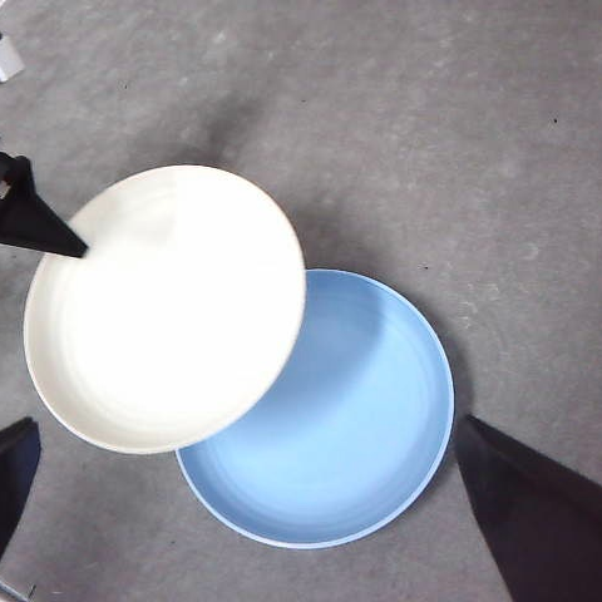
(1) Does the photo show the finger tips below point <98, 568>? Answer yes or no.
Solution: no
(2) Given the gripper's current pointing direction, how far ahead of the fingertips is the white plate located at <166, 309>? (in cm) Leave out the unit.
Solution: 27.1
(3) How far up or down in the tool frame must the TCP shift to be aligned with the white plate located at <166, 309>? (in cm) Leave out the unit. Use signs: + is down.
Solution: 8.1
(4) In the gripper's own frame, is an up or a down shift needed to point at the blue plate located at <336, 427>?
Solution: down
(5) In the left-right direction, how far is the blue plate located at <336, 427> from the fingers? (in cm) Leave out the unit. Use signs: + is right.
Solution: 6.3
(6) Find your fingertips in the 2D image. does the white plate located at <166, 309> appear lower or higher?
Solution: higher
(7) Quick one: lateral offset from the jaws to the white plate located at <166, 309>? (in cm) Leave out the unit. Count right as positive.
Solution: -5.8
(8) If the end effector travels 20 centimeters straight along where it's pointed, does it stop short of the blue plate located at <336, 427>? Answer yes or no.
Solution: yes
